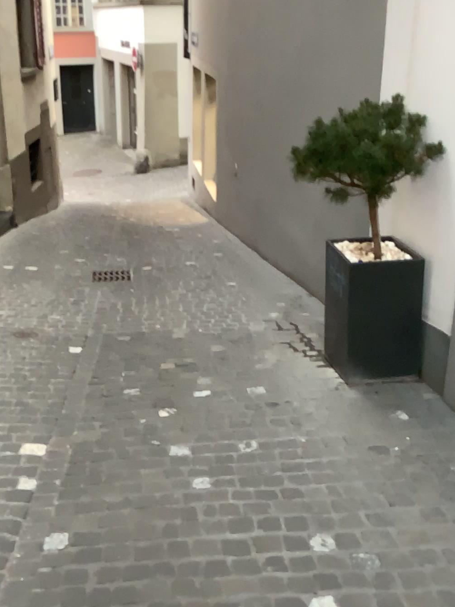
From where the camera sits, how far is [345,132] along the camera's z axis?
381cm

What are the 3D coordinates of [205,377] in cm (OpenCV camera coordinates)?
(-13, 43, 419)

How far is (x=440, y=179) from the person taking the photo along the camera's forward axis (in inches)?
144

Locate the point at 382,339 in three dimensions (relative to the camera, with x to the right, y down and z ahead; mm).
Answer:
(846, 198, 4001)

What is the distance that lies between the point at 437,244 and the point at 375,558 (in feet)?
5.87

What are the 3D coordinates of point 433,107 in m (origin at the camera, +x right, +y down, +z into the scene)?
(1.06, -1.01, 3.74)

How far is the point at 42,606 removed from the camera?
2.27 meters

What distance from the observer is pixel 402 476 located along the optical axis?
300cm

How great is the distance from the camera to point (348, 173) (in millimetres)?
3779

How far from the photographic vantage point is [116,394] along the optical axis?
3.94 meters

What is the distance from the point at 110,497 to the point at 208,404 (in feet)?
3.31

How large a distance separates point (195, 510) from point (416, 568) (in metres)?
0.83

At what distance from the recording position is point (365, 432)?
343cm

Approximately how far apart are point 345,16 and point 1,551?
3.98m

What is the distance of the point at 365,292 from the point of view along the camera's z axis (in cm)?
389

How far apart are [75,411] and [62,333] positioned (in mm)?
1328

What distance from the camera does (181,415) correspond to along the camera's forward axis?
12.1ft
